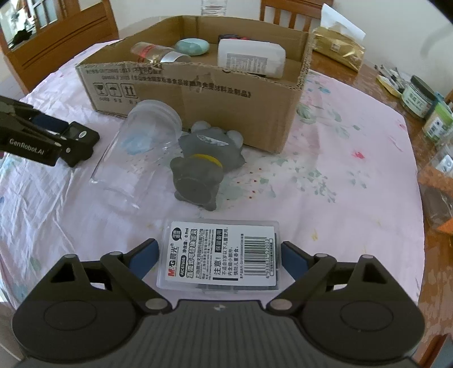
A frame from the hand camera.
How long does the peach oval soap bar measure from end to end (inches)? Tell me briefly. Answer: The camera can't see the peach oval soap bar from here.
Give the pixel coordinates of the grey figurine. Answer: (204, 167)
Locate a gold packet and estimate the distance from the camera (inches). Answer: (339, 47), 12.6 inches
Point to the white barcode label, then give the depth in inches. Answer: (219, 254), 5.5 inches
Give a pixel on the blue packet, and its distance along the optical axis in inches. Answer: I can't tell, because I don't see any blue packet.
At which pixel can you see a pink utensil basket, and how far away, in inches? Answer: I don't see a pink utensil basket.
